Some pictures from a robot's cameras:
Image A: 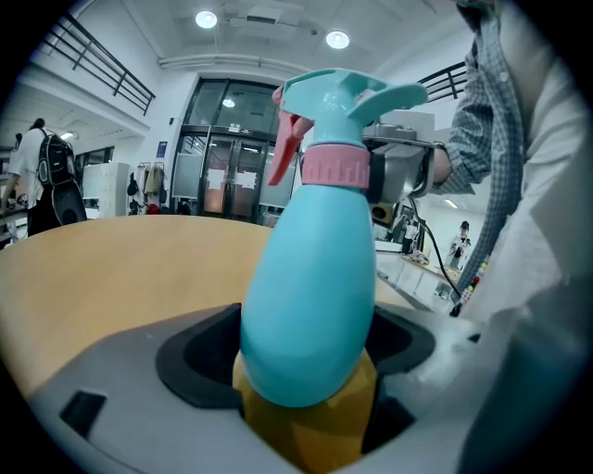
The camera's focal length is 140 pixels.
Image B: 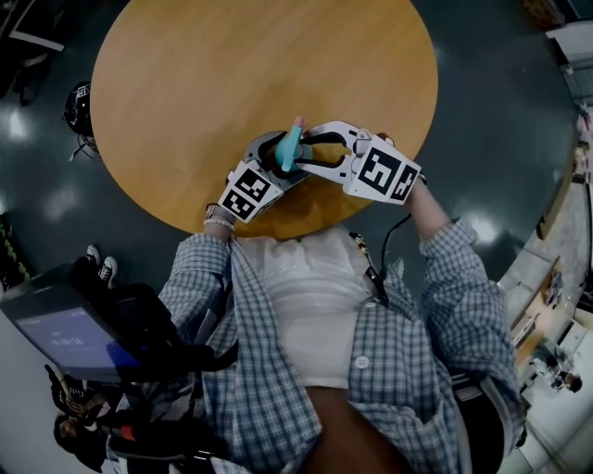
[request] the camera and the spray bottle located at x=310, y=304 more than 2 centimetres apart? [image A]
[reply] Yes.
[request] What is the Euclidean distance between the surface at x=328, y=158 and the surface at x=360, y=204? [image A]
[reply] 2.7 centimetres.
